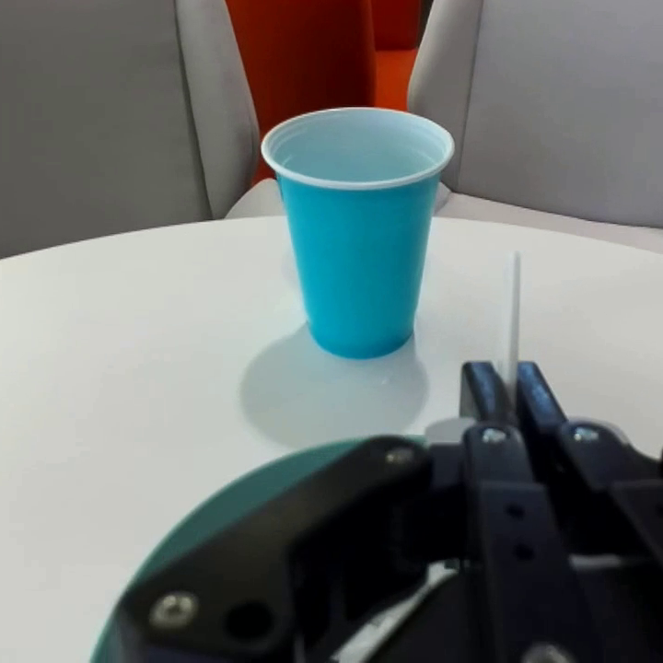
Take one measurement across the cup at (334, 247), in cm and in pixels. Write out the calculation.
True size ≈ 13.1 cm
Endpoints: (314, 338), (366, 108)
Size in the image = √((366 - 314)² + (338 - 108)²) = 236 px
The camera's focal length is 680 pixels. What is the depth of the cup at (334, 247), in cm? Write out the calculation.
Distance from the camera = focal length × true size / size in the image = 680 × 13.1 / 236 = 37.7 cm
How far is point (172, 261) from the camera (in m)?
0.468
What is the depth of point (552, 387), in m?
0.369
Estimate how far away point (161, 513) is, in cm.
30.0
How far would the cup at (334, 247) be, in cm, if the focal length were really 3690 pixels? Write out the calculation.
Distance from the camera = focal length × true size / size in the image = 3690 × 13.1 / 236 = 204.8 cm
